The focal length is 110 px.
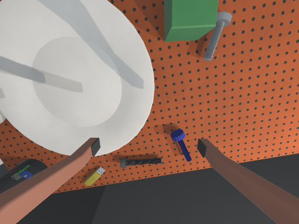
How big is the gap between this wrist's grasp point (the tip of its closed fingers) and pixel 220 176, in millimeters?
602

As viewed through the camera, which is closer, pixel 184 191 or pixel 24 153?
pixel 24 153

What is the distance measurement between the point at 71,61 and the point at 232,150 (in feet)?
1.065

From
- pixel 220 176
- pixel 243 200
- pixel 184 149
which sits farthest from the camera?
pixel 220 176

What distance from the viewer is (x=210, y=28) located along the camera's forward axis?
12.9cm

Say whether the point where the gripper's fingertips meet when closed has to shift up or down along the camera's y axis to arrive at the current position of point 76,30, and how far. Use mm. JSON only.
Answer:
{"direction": "up", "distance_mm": 146}

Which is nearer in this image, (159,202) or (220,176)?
(159,202)

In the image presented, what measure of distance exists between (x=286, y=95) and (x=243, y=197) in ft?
1.480

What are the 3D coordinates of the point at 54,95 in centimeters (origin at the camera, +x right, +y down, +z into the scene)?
(-15.5, -2.6, 18.7)

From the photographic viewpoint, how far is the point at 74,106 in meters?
0.193

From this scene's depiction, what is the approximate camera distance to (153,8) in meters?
0.159

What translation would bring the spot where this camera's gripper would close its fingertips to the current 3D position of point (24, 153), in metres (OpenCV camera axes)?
(-0.242, 0.048, 0.102)

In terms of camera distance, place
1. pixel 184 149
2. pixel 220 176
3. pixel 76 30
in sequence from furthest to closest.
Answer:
pixel 220 176, pixel 184 149, pixel 76 30

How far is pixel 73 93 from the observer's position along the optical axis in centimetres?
18.7

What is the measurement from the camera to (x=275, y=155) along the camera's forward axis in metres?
0.234

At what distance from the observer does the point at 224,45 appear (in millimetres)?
174

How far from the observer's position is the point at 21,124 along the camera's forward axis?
187mm

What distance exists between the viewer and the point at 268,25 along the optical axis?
167 mm

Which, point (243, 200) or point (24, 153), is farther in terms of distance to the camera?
point (243, 200)

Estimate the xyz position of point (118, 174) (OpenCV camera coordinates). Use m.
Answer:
(-0.065, 0.130, 0.240)

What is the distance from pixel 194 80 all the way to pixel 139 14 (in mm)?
126

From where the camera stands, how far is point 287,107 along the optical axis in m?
0.204

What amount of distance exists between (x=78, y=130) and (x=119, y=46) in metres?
0.155

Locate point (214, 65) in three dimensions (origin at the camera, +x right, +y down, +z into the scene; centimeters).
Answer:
(10.3, -7.4, 18.2)

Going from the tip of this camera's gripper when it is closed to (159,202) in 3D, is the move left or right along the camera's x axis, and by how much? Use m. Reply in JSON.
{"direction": "right", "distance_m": 0.044}

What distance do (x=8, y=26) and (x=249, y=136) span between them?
41.4 centimetres

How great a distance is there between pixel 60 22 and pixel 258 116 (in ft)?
1.142
